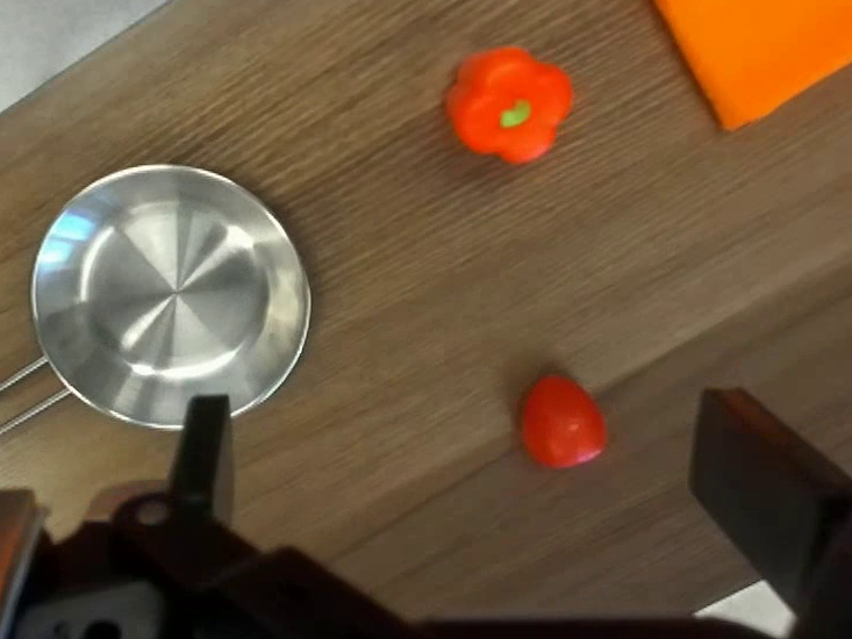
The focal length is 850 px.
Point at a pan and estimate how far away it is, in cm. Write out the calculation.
Location: (166, 282)
Opposite edges: (112, 174), (134, 423)
Size in pixels = √((134 − 112)² + (423 − 174)²) = 250 px
Real size ≈ 12.9 cm
Distance from the camera = focal length × real size ÷ size in pixels = 850 × 12.9 ÷ 250 = 43.9 cm
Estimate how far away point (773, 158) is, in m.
0.424
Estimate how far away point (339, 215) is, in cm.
43.1
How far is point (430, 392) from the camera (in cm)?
46.4
